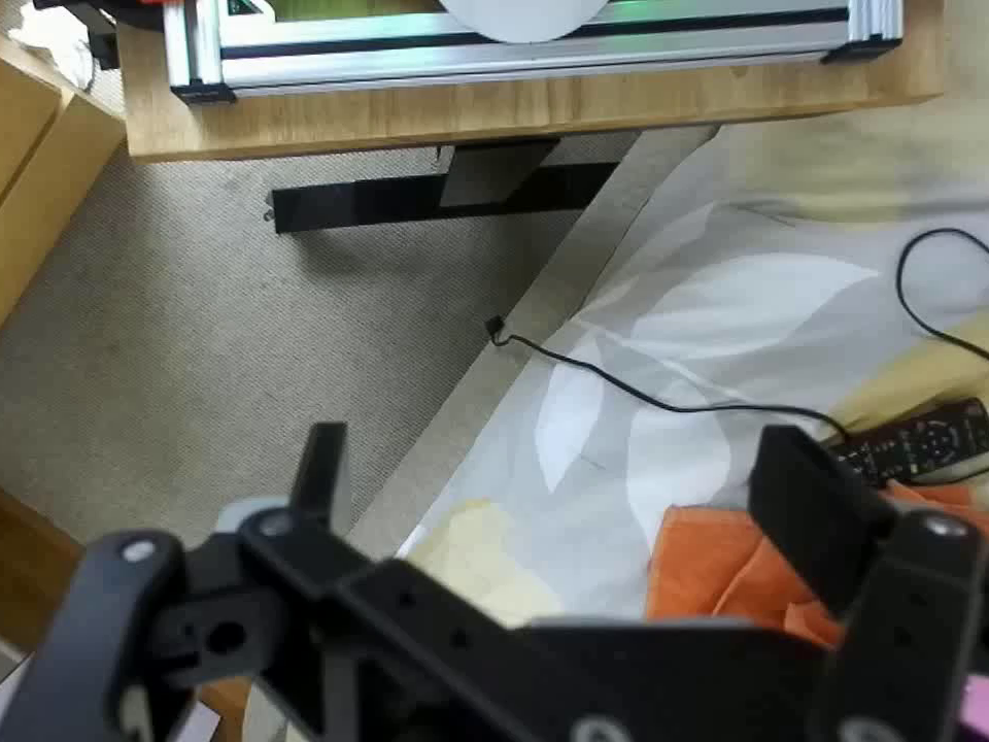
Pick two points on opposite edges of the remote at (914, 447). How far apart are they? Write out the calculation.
Real size ≈ 5.0 cm
Edge pixels: (905, 419), (923, 474)
Size in pixels = sqrt((923 - 905)^2 + (474 - 419)^2) = 58 px
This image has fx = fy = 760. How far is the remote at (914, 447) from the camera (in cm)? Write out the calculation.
Distance = focal length * real size / size in pixels = 760 * 5.0 / 58 = 65.5 cm
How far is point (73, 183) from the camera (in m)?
1.26
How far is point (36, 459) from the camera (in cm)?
139.1
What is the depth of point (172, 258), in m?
1.34
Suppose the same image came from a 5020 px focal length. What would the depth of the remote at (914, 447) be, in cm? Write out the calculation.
Distance = focal length * real size / size in pixels = 5020 * 5.0 / 58 = 432.8 cm
